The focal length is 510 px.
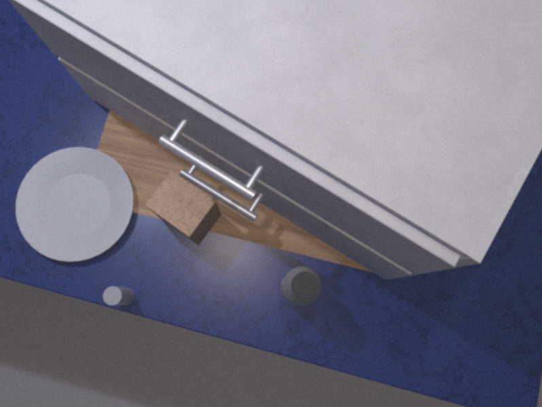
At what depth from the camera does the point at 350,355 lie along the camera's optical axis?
2.257 ft

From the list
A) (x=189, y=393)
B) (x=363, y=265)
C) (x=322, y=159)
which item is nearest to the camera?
(x=322, y=159)

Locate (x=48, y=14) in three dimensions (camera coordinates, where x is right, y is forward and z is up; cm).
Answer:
(-21.3, 48.5, 18.2)

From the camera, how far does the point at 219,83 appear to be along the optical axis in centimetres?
46.3

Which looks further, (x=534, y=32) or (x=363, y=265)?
(x=363, y=265)

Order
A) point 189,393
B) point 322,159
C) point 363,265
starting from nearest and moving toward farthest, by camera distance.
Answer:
point 322,159
point 363,265
point 189,393

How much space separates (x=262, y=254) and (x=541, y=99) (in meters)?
0.397

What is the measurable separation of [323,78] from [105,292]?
38.1 cm

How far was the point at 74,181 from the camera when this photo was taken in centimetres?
72.3

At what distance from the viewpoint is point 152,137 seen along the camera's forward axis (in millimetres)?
742

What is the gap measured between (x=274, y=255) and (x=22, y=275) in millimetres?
350

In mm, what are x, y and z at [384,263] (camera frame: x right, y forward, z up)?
(136, 601, -71)

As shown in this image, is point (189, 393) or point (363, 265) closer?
point (363, 265)

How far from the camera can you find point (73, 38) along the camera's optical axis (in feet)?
1.604

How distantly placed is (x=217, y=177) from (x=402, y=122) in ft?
0.620

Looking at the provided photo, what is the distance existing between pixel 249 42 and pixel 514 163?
0.871ft

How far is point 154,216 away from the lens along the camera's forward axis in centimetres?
71.9

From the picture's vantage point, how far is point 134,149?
2.421 ft

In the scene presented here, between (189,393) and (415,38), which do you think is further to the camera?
(189,393)

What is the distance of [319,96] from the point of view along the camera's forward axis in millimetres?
462

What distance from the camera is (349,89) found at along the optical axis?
464 mm

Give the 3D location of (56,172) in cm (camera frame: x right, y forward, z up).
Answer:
(-30.5, 72.0, 4.4)

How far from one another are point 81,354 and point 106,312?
121 millimetres
